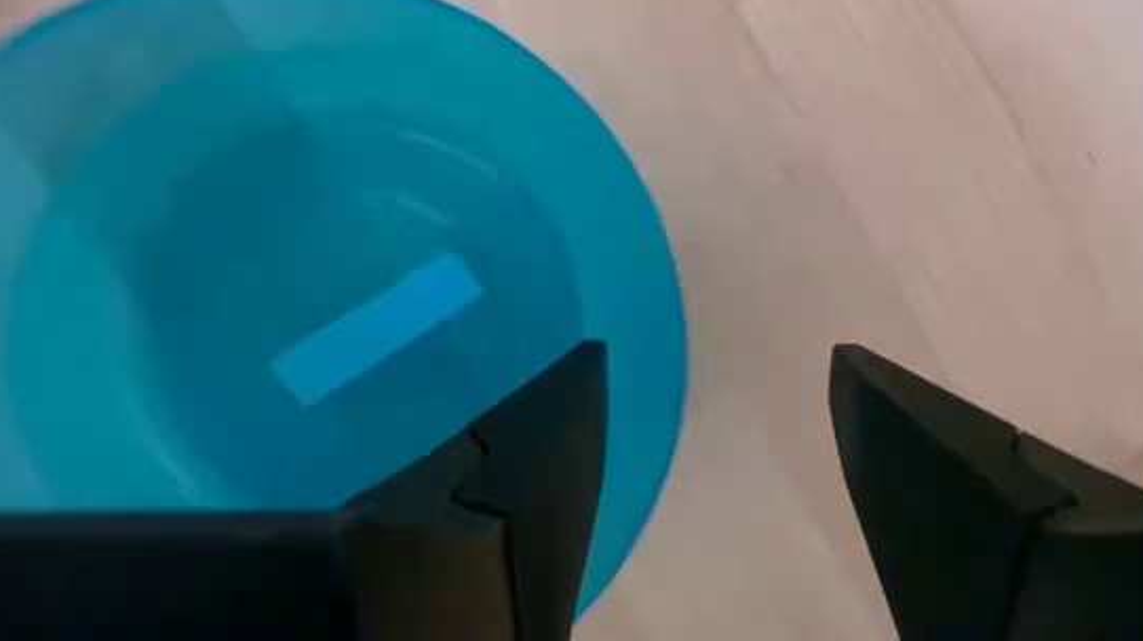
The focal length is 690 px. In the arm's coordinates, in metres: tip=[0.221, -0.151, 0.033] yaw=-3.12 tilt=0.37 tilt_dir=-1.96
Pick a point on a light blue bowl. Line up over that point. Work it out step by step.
Light blue bowl: at (308, 262)
Spot straight below the gripper: (678, 337)
Gap right in the picture ≈ -0.079 m
Gap up in the picture ≈ 0.017 m
Picture right, in the arm's axes = (cos(yaw), sin(yaw)) = (cos(-3.12), sin(-3.12)) = (-1.000, -0.022)
Picture up, in the arm's axes = (-sin(yaw), cos(yaw)) = (0.022, -1.000)
Move = gap right × picture right + gap up × picture up = -0.079 × (-1.000, -0.022) + 0.017 × (0.022, -1.000) = (0.079, -0.015) m
Target = tip + move = (0.221, -0.151) + (0.079, -0.015) = (0.300, -0.166) m
Distance to move = √(0.079² + (-0.015)²) = 0.080 m
Lined up before moving (within 0.02 m)? 0.080 ≥ 0.02, so no
